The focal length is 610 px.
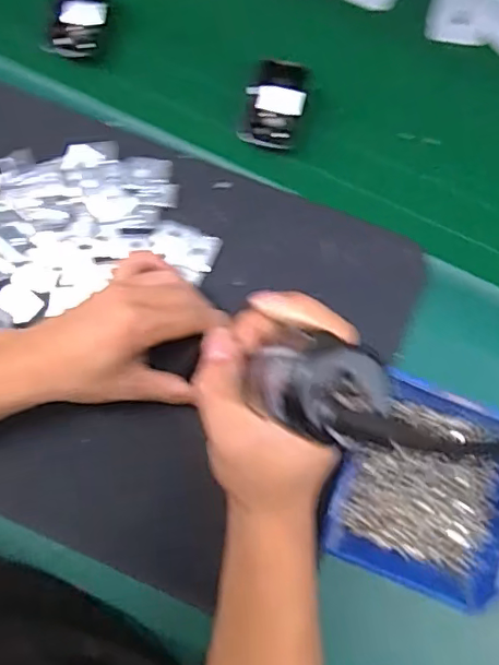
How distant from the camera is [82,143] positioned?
483 millimetres

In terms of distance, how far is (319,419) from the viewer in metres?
0.21

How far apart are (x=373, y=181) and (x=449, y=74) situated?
128mm

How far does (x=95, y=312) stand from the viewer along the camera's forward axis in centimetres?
40.7

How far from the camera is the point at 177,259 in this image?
0.47 meters

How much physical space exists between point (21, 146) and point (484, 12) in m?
0.42

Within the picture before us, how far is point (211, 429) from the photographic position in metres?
0.29

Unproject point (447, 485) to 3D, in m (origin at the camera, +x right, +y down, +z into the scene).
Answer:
(0.132, 0.099, 0.409)

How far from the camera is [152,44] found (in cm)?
54.2

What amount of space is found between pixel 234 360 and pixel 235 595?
0.445ft

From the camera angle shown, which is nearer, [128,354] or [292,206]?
[128,354]

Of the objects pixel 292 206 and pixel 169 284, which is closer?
pixel 169 284

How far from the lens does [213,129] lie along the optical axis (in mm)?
515

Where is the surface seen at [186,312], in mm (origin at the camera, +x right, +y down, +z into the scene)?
(-41, -16, 411)

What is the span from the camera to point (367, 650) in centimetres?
44.7

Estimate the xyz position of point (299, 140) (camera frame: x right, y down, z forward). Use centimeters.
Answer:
(4.3, -16.2, 49.7)

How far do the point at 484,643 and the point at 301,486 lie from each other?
0.792 ft

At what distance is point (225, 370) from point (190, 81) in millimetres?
351

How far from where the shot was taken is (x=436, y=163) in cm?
49.9

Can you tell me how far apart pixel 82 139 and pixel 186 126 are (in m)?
0.09
